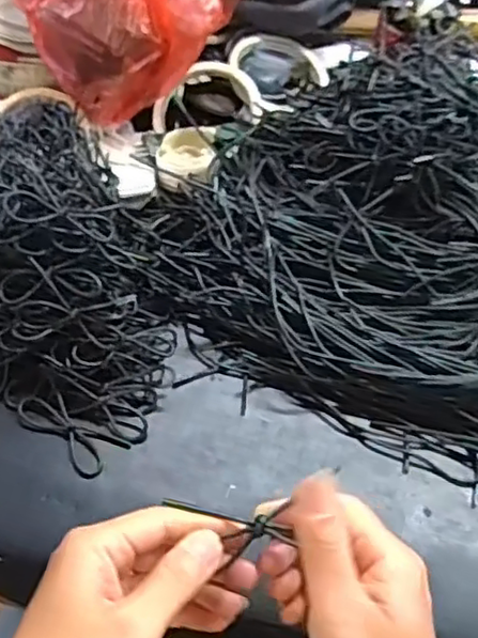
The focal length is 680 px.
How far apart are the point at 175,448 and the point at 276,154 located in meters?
0.261

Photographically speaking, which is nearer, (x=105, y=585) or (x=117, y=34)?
(x=105, y=585)

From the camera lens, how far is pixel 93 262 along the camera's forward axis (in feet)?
1.529

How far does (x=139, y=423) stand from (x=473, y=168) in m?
0.303

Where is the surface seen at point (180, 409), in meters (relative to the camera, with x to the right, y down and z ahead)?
(-0.042, 0.064, 0.459)

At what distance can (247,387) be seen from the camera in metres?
0.481

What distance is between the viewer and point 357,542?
0.950 feet

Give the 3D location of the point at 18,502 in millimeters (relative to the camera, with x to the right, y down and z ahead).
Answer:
(-143, 120, 416)

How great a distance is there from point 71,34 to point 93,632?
444 millimetres

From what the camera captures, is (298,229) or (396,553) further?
(298,229)

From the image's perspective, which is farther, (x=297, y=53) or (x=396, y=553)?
(x=297, y=53)

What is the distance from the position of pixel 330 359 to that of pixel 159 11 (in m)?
0.299

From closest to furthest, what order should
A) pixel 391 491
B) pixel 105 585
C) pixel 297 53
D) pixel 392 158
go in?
pixel 105 585 < pixel 391 491 < pixel 392 158 < pixel 297 53

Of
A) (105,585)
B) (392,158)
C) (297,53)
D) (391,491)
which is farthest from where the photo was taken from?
(297,53)

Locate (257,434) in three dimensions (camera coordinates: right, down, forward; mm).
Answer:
(10, 79, 455)

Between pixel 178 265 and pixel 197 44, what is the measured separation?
0.587 ft

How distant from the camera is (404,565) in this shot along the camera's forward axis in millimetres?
279

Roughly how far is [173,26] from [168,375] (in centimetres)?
27.6

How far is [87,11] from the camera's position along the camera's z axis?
528mm

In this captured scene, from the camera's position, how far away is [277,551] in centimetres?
30.8

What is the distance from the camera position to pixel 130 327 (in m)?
0.474

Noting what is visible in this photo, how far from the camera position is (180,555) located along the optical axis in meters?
0.284

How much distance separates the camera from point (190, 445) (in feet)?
1.458
